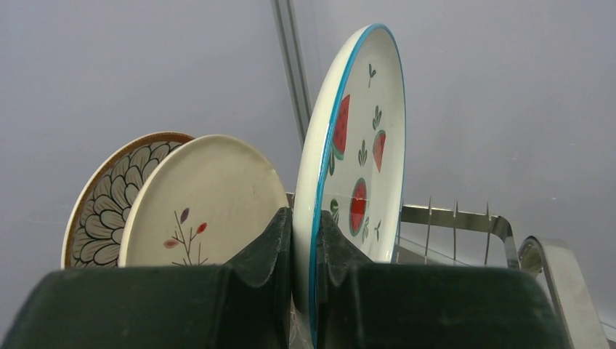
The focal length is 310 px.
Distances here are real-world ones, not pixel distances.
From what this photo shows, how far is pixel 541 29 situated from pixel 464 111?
0.14 meters

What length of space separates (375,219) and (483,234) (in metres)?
0.45

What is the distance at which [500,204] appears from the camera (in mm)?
552

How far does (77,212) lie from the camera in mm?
222

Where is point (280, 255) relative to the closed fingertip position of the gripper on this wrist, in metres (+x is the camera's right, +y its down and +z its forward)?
(-0.005, 0.005, -0.060)

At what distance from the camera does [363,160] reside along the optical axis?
0.748ft

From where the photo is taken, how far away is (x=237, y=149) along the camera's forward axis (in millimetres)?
299

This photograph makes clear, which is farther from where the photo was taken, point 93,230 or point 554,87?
point 554,87

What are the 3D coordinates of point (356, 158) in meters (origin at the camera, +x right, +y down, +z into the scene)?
(0.033, -0.012, 0.212)

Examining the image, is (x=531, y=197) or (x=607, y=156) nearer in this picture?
(x=607, y=156)

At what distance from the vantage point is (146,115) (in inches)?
17.54

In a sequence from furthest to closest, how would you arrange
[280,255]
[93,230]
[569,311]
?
1. [93,230]
2. [569,311]
3. [280,255]

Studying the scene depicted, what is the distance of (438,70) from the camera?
0.49 metres

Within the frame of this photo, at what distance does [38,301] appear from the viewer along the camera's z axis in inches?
1.24

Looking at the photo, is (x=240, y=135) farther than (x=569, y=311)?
Yes

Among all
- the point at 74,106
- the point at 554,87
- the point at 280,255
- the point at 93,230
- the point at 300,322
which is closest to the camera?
the point at 280,255

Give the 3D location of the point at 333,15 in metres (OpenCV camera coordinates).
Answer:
(0.045, -0.285, 0.552)

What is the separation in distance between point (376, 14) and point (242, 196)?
385 millimetres

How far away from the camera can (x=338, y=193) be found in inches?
7.39

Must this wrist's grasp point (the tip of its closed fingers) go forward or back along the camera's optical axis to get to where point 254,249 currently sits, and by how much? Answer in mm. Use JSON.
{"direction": "back", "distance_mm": 57}

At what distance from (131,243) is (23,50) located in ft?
0.96

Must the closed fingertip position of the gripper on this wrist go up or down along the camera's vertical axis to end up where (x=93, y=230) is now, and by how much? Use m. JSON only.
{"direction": "down", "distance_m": 0.027}

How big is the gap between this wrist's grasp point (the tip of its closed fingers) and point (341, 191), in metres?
0.05

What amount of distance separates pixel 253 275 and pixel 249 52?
551 millimetres

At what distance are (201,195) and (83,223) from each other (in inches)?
3.56

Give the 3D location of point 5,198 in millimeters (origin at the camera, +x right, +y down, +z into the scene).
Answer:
(-343, 24, 352)

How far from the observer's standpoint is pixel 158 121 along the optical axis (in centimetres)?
46.3
